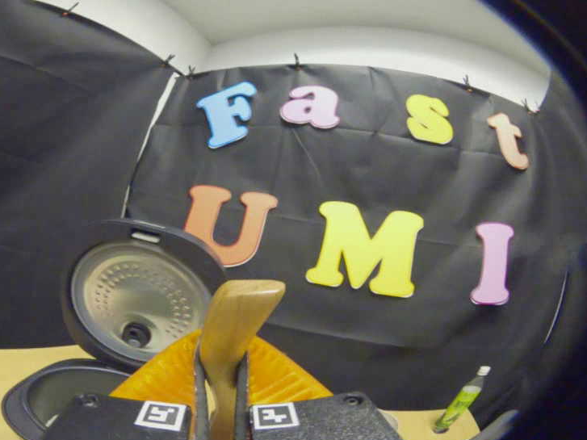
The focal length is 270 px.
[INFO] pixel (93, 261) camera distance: 0.230 m
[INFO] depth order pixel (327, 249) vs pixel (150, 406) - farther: pixel (327, 249)
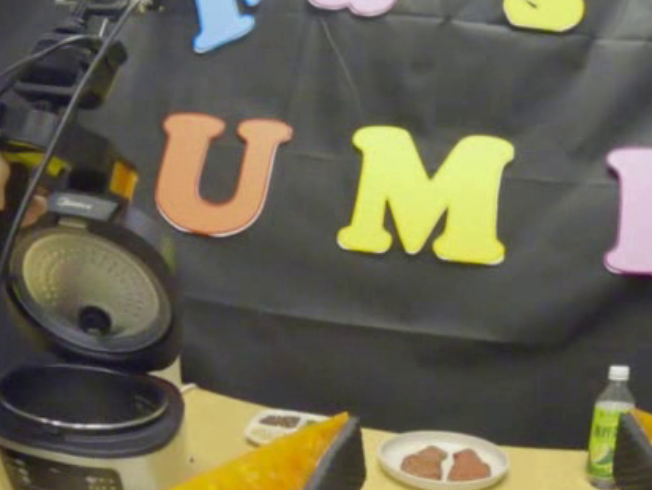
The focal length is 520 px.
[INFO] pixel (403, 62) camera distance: 1.082 m
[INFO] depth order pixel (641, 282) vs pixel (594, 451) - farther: pixel (641, 282)
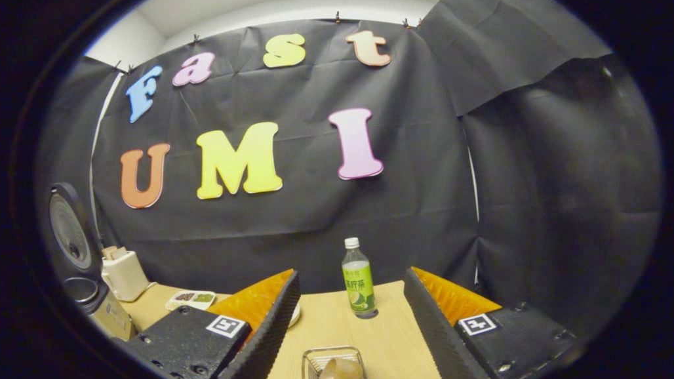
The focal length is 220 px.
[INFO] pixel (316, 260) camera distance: 0.698 m
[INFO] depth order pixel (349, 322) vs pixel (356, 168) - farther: pixel (356, 168)
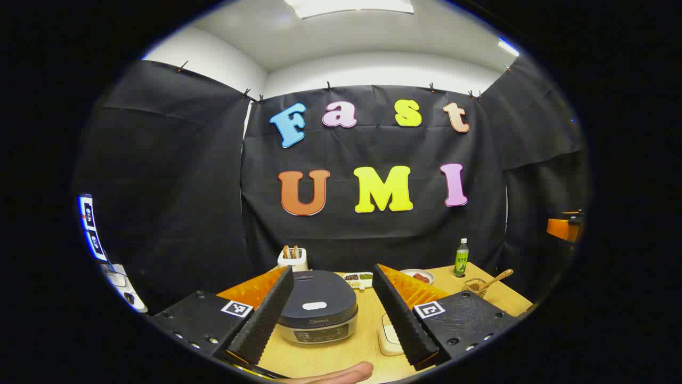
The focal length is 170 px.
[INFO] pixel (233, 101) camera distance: 0.835 m
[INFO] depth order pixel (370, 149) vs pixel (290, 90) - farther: pixel (290, 90)
